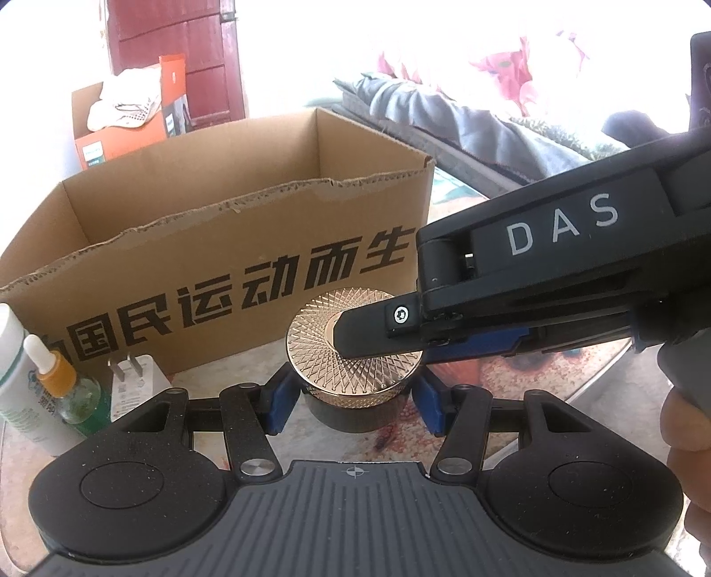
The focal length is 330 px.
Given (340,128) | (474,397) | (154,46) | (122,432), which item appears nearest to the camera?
(122,432)

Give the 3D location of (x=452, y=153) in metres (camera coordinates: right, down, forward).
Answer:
(0.172, -0.252, 0.548)

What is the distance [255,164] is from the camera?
0.337 meters

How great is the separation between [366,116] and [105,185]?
98.7cm

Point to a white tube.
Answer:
(17, 377)

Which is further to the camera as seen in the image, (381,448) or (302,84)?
(302,84)

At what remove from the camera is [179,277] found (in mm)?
160

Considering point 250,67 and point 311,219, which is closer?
point 311,219

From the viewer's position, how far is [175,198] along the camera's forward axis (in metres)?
0.317

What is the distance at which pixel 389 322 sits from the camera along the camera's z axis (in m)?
0.100

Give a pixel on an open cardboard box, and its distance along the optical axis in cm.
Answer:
(200,248), 15.6 cm

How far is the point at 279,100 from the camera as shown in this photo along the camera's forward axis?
1.724 metres

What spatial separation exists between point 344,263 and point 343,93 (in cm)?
123.2

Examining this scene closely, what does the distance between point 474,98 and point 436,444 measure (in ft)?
2.567

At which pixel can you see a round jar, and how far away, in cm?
(320,341), 12.8 cm

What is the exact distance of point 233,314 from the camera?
193 mm

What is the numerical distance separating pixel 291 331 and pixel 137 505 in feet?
0.311

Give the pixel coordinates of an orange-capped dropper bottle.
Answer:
[66,381]

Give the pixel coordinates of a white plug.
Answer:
[133,377]

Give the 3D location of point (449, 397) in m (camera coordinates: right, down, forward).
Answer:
(0.030, 0.034, 0.103)

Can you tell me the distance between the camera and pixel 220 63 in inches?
57.02

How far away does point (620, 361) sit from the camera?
203 millimetres
